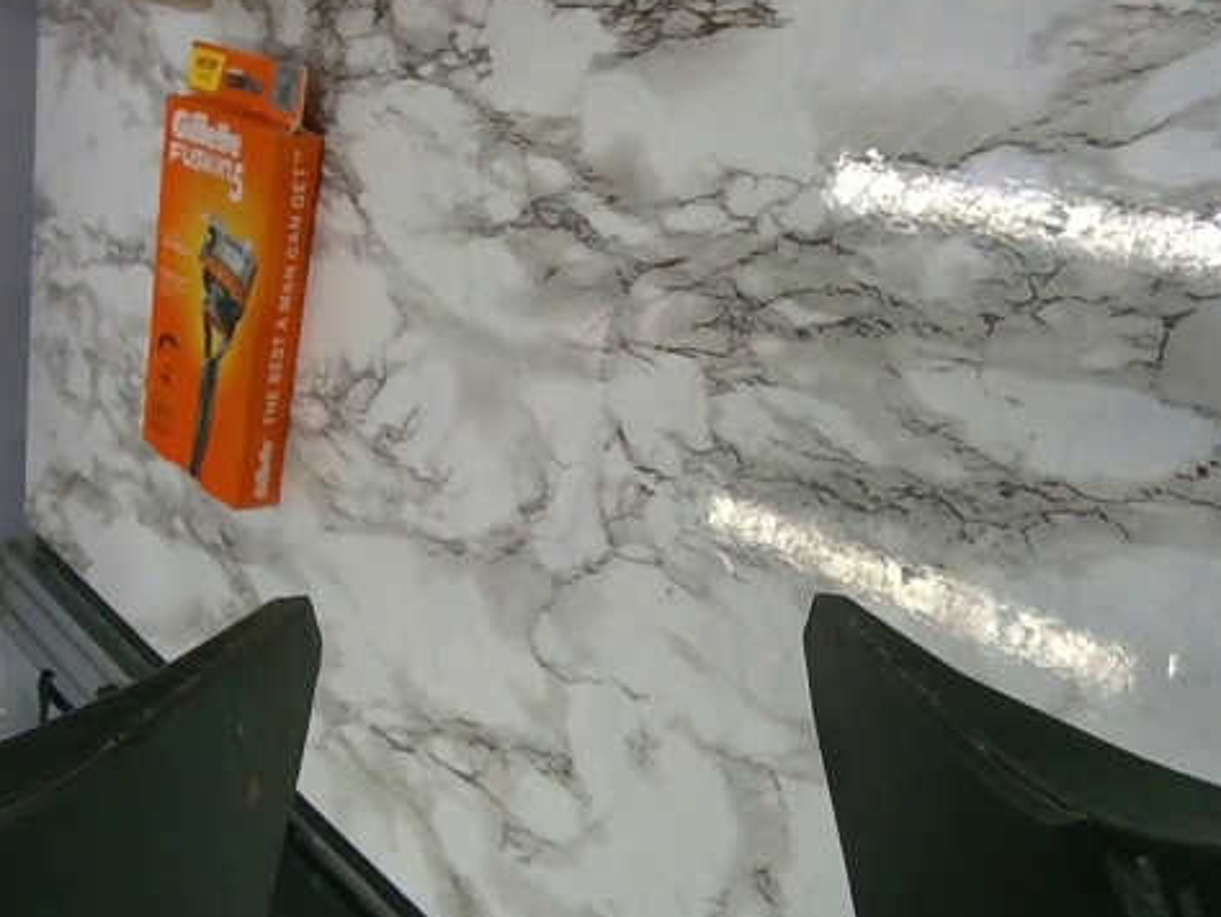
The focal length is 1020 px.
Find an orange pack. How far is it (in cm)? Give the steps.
Pixel: (240, 158)
Endpoints: (218, 494), (249, 52)
Size in the image = √((249 - 218)² + (494 - 52)²) = 443 px
Real size ≈ 20.2 cm
Distance = focal length · real size / size in the image = 1020 · 20.2 / 443 = 46.5 cm
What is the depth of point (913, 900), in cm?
10.0
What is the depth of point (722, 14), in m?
0.301
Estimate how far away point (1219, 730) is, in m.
0.232
